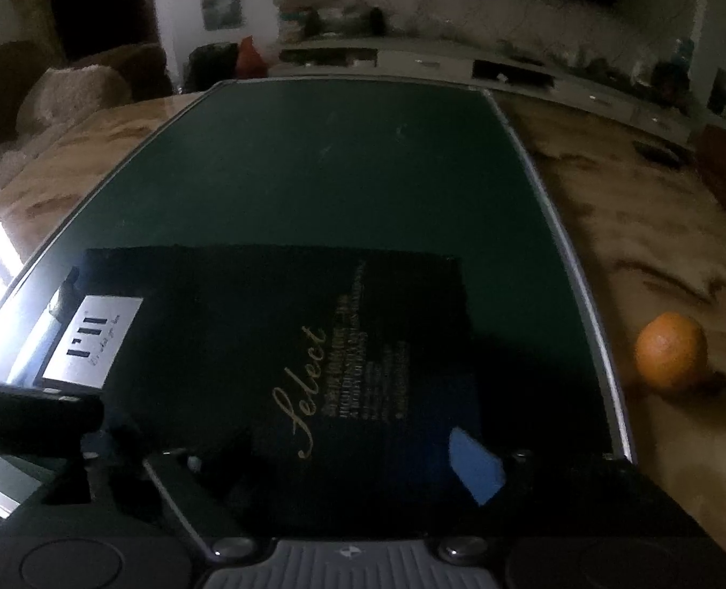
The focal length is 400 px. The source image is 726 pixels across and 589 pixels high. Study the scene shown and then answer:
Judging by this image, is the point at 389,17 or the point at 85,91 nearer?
the point at 85,91

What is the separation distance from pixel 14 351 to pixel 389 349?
0.322 m

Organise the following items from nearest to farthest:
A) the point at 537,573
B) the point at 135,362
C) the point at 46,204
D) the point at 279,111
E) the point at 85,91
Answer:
the point at 537,573 < the point at 135,362 < the point at 46,204 < the point at 279,111 < the point at 85,91

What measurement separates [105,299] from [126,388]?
0.073 m

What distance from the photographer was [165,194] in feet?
1.328

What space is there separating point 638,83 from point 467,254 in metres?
2.191

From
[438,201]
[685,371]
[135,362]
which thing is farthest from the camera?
[438,201]

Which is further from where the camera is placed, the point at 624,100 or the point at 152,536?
the point at 624,100

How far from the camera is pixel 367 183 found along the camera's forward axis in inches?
16.23

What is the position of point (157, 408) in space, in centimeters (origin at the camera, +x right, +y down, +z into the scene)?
(-8.8, 4.7, 15.0)

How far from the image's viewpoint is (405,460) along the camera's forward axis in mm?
139

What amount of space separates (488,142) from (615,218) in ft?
0.660

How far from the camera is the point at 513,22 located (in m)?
1.624

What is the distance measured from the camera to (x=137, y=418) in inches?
5.75

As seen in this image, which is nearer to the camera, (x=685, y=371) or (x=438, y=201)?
(x=685, y=371)

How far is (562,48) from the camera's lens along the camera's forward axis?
1605mm

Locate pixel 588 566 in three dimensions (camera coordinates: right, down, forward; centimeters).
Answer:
(3.5, 4.0, 4.2)

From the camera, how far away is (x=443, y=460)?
0.137 m

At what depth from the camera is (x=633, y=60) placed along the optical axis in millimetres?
1570

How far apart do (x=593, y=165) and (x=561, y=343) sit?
0.416 metres

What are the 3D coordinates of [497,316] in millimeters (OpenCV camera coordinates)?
(99, 15, 284)

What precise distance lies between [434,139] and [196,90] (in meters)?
1.769

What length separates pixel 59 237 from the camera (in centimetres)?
35.8
